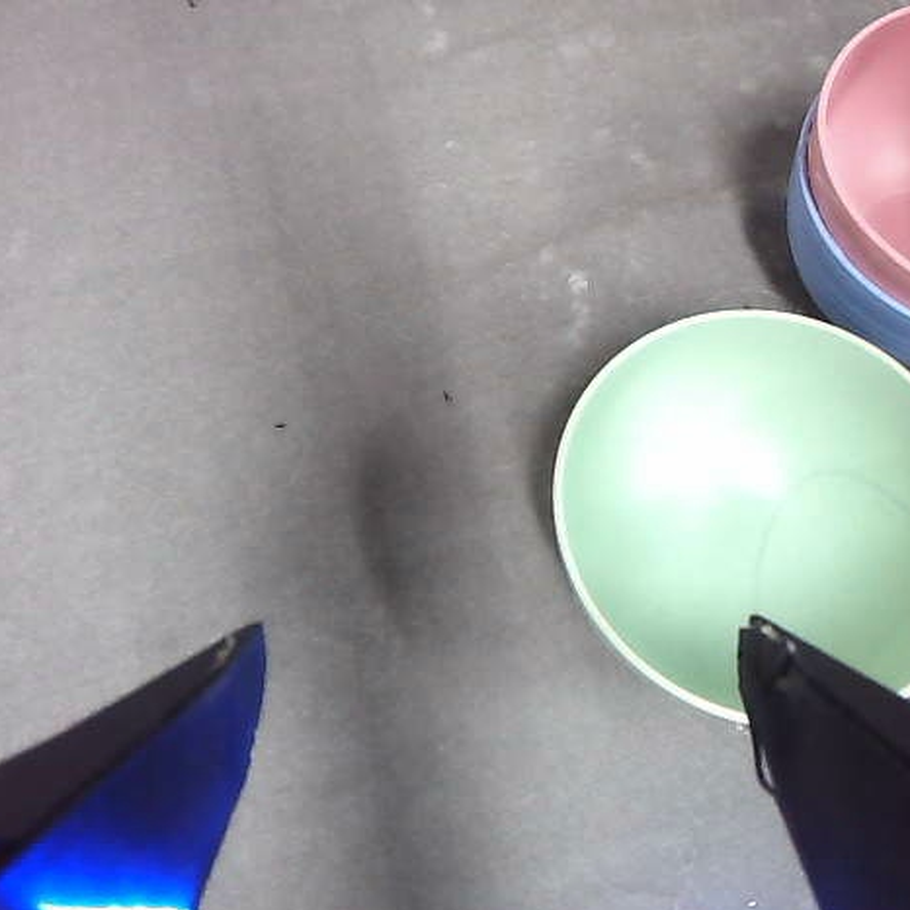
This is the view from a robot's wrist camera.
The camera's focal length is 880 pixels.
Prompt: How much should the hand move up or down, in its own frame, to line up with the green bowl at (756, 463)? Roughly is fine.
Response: 6 centimetres down

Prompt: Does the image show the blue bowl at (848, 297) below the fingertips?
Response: no

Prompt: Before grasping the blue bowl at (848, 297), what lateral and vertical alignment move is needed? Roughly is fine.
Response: 14 centimetres right, then 1 centimetre up

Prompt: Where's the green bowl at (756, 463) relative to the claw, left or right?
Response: right

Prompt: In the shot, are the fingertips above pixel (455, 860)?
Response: yes

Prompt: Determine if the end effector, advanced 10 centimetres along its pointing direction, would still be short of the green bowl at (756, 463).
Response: yes

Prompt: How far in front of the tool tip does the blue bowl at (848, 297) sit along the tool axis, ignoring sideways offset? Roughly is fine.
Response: approximately 25 centimetres

